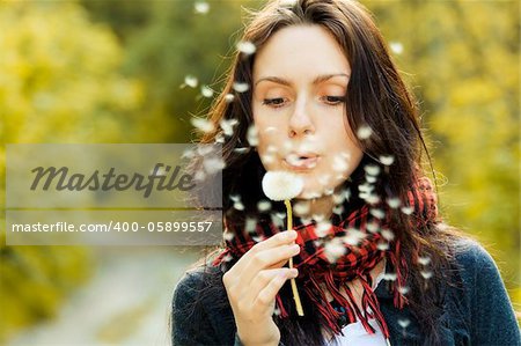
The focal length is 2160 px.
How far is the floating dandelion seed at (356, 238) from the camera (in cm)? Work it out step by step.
Edges: (342, 237), (366, 236)
Actual size ≈ 2.5 cm
Size in the image = √((366 - 342)² + (237 - 236)²) = 24 px
Depth = focal length × actual size / size in the image = 2160 × 2.5 / 24 = 225.0 cm
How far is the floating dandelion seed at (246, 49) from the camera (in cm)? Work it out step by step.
Edges: (236, 48), (255, 48)
Actual size ≈ 2.0 cm
Size in the image = 255 - 236 = 19 px
Depth = focal length × actual size / size in the image = 2160 × 2.0 / 19 = 227.4 cm
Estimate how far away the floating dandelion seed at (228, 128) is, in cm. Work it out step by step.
Edges: (219, 123), (238, 123)
Actual size ≈ 2.0 cm
Size in the image = 238 - 219 = 19 px
Depth = focal length × actual size / size in the image = 2160 × 2.0 / 19 = 227.4 cm
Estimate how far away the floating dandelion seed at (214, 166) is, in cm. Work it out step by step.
Edges: (203, 165), (225, 165)
Actual size ≈ 2.4 cm
Size in the image = 225 - 203 = 22 px
Depth = focal length × actual size / size in the image = 2160 × 2.4 / 22 = 235.6 cm
